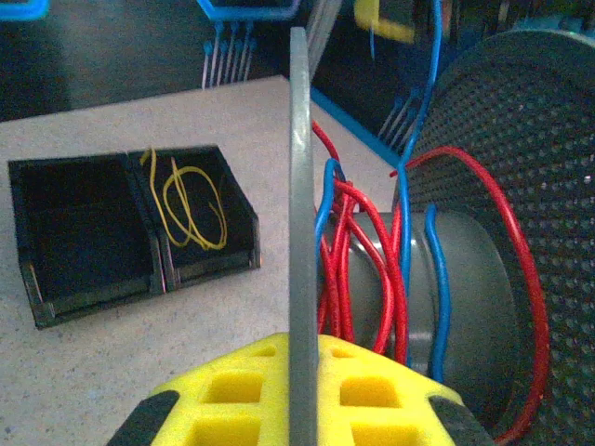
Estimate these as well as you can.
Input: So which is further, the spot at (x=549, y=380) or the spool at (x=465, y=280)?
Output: the spool at (x=465, y=280)
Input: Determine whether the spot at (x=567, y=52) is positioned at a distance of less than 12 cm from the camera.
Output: yes
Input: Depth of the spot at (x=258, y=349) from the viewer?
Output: roughly 8.1 cm
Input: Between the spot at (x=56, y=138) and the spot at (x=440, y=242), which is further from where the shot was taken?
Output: the spot at (x=56, y=138)
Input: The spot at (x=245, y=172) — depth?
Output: roughly 61.5 cm
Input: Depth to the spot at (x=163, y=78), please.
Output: roughly 65.6 cm
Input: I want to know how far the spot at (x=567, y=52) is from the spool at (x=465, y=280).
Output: roughly 6.4 cm
